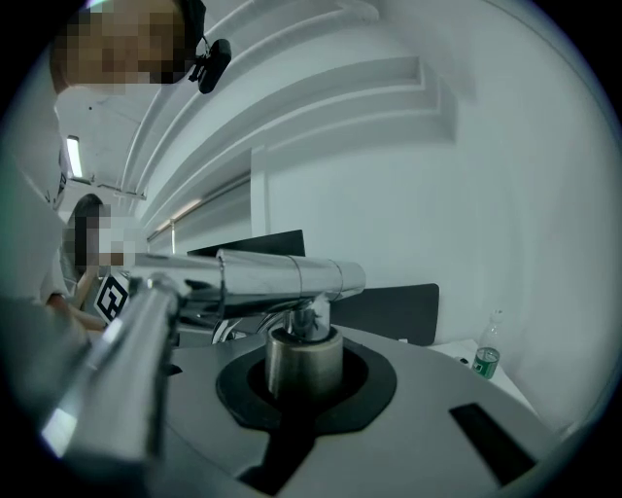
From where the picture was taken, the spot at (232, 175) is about ninety-six centimetres away.
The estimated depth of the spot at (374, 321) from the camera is forty-six centimetres.
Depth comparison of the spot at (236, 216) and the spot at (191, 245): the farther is the spot at (191, 245).
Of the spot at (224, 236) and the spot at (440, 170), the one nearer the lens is the spot at (440, 170).
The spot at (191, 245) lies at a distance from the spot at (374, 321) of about one hundred seventy-seven centimetres.
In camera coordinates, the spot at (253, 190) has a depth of seventy centimetres.
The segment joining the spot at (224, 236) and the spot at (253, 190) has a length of fifty-nine centimetres.
